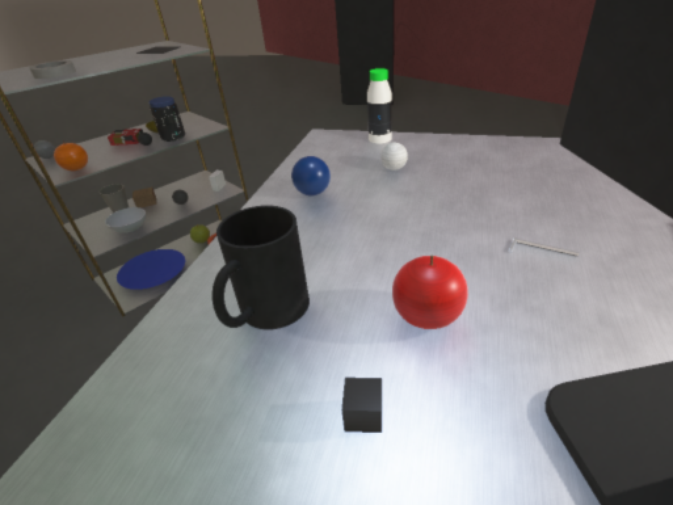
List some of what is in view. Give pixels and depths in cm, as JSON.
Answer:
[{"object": "mug", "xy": [261, 269], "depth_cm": 36.5}, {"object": "block", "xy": [362, 404], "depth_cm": 29.9}, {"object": "bottle", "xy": [379, 106], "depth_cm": 73.1}, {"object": "ball", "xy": [394, 156], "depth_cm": 64.5}]

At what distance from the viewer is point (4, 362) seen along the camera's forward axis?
54.85 inches

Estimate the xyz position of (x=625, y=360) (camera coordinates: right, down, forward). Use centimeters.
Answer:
(24.7, 9.2, 34.2)

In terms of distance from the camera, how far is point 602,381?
317 mm

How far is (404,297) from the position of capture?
363 millimetres

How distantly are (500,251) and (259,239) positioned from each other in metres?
0.28

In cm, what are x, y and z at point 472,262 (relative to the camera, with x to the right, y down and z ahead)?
(15.6, 1.2, 46.6)

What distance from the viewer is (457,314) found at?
0.36 meters

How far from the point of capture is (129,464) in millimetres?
310

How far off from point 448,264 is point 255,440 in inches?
8.49

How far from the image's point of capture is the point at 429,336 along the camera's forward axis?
0.38 meters

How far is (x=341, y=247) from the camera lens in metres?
0.51

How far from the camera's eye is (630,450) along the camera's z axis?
271mm
